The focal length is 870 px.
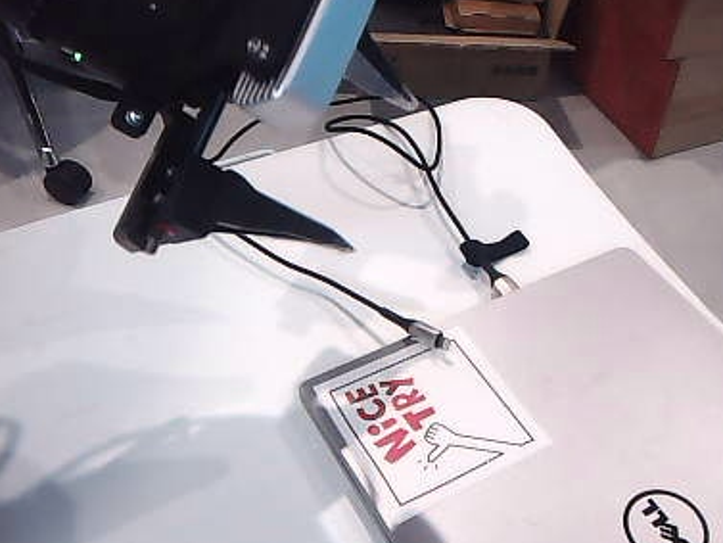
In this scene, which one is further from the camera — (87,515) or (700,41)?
(700,41)

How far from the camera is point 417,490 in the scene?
415 millimetres

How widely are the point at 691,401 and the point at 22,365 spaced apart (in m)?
0.358

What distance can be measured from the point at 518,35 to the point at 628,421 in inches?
60.04

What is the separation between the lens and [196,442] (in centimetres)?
45.0

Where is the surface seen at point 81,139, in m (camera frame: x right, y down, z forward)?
(-0.542, -0.258, 1.788)

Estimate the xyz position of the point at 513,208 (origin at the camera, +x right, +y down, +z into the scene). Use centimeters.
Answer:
(10.4, -4.4, 59.2)

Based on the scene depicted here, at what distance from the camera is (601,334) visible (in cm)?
48.4

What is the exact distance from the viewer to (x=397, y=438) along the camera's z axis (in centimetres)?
43.7

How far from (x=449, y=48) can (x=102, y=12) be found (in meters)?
1.495

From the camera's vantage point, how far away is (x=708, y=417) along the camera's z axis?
1.454 feet

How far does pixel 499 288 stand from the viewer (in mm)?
521

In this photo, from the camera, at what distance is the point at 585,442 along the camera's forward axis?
0.433 metres

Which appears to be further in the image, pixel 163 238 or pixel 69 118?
pixel 69 118

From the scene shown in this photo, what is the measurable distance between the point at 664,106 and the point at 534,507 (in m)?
1.441

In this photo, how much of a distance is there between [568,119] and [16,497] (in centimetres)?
161.8

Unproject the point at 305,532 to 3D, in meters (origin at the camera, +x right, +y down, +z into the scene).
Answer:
(-0.026, 0.123, 0.413)

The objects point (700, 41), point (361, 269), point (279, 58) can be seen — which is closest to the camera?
point (279, 58)

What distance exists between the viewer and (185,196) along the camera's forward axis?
0.357 m

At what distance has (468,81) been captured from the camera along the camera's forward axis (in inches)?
72.37

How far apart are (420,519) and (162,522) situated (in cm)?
12.1

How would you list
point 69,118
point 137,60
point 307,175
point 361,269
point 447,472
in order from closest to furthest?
point 137,60 < point 447,472 < point 361,269 < point 307,175 < point 69,118

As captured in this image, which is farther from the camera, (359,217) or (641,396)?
(359,217)
